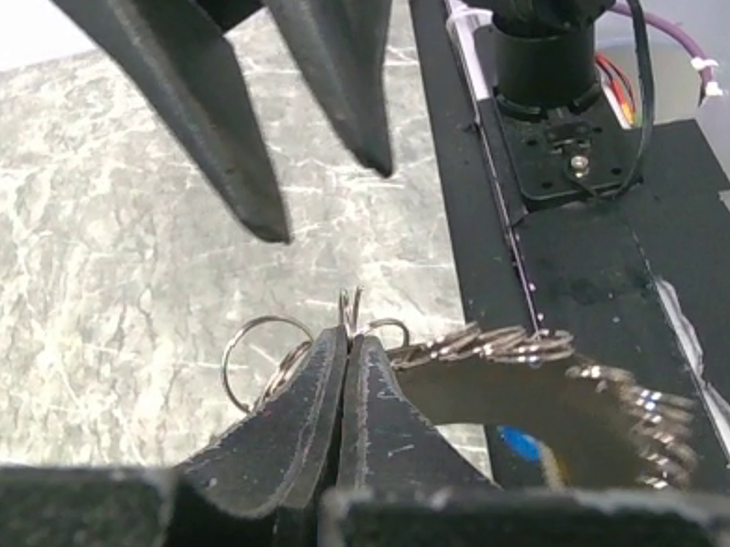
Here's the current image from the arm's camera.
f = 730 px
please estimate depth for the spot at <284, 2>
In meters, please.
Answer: ~0.13 meters.
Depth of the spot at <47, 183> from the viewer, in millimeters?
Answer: ~559 millimeters.
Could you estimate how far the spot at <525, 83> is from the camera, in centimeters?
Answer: ~45 centimeters.
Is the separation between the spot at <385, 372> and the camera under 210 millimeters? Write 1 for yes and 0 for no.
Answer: 1
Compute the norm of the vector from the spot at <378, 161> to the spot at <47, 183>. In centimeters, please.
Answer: ~49 centimeters.
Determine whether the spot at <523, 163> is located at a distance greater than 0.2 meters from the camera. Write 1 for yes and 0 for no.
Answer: 1
